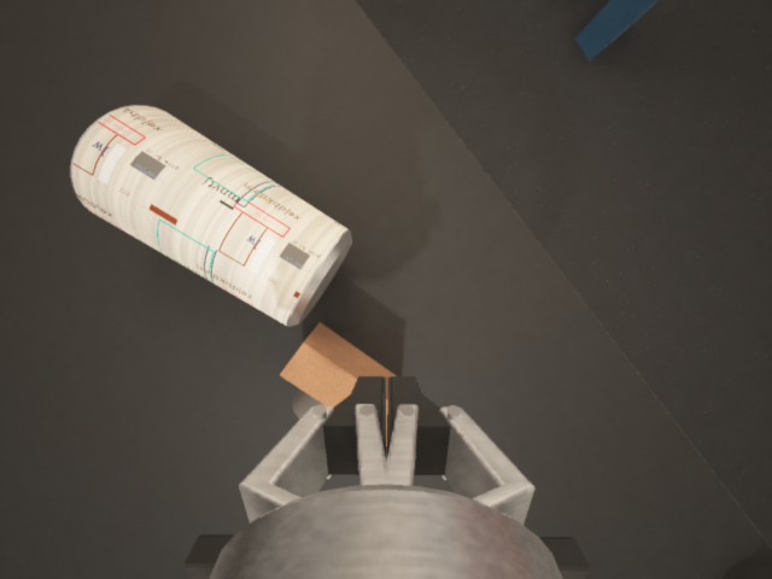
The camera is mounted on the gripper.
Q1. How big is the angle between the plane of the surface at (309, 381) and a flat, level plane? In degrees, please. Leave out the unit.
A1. 0

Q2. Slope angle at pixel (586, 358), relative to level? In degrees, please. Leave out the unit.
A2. 0

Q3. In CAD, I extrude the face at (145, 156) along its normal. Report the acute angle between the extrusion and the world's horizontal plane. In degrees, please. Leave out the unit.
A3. 76

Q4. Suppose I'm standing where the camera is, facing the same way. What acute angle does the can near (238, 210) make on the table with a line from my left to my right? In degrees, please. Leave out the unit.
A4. 32

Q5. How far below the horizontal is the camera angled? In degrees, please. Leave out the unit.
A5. 83

